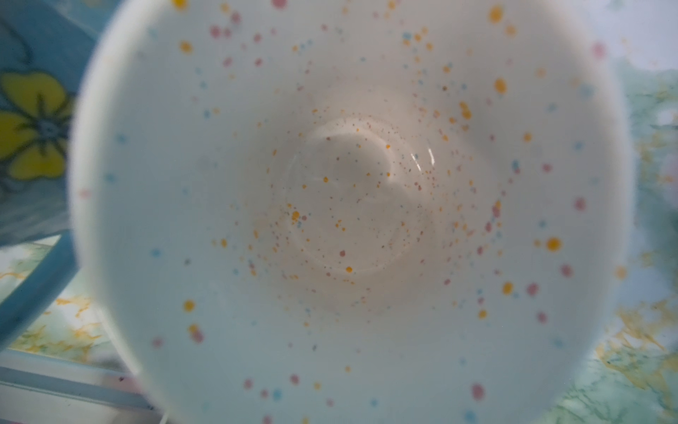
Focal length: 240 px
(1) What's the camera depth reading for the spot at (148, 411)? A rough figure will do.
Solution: 14 centimeters
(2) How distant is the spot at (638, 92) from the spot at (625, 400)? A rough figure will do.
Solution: 17 centimeters
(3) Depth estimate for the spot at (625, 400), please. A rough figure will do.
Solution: 14 centimeters
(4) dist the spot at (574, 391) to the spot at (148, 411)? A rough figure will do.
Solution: 25 centimeters
